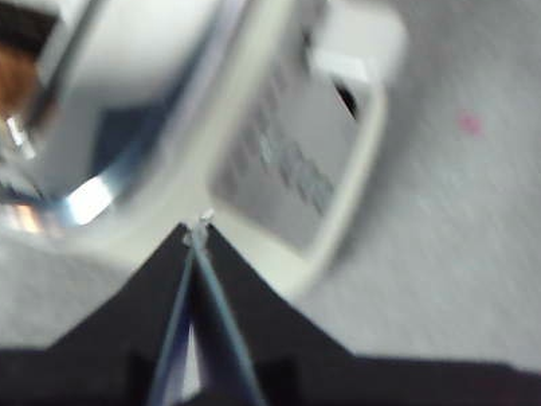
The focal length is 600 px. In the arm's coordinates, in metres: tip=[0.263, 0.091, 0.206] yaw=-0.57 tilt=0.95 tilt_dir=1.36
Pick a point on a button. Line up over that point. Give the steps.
Button: pixel (359, 42)
Spot straight below the gripper: (383, 350)
Error right in the image ~ 0.031 m (measured parallel to the ground, though from here the point appears left of the landing spot)
Error up in the image ~ 0.077 m
Image right, in the arm's axes = (cos(yaw), sin(yaw)) = (cos(-0.57), sin(-0.57)) = (0.842, -0.540)
Image up, in the arm's axes = (-sin(yaw), cos(yaw)) = (0.540, 0.842)
Move = error right * image right + error up * image up = 0.031 * (0.842, -0.540) + 0.077 * (0.540, 0.842) = (0.068, 0.048) m
Goal = tip + move = (0.263, 0.091) + (0.068, 0.048) = (0.331, 0.139) m
Distance to move = sqrt(0.068**2 + 0.048**2) = 0.083 m
Lined up before the move (within 0.02 m)? 0.083 >= 0.02, so no
